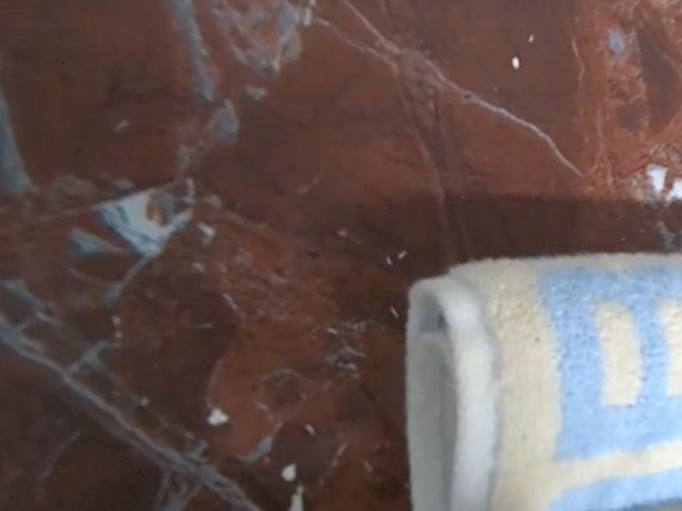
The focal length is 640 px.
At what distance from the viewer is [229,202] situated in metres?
0.119

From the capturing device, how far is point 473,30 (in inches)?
5.20

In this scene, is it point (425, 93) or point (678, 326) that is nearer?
point (678, 326)

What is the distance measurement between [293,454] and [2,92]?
7.0cm

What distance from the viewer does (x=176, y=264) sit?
4.60 inches

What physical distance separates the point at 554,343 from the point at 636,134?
0.067 meters

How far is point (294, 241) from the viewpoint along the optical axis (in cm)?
12.1

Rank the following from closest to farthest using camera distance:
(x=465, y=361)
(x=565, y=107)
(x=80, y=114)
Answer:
(x=465, y=361), (x=80, y=114), (x=565, y=107)

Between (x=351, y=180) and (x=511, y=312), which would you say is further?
(x=351, y=180)

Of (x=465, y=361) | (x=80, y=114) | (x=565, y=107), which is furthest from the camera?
(x=565, y=107)

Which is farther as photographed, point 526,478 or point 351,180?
point 351,180

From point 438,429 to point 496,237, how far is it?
4.3 centimetres

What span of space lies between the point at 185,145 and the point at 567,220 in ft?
0.250

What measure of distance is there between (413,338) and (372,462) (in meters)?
0.027

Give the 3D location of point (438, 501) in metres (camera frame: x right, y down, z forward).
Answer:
(0.017, 0.039, 0.105)

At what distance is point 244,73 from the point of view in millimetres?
122

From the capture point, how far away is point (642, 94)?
141 mm

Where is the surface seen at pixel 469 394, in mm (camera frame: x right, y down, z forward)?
(20, 20, 95)

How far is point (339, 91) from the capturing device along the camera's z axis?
125mm

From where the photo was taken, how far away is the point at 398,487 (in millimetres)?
122

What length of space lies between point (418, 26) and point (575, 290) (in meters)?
0.059

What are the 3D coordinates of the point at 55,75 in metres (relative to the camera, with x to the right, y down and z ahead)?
(-0.042, -0.025, 0.115)

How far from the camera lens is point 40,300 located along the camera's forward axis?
11.2 cm
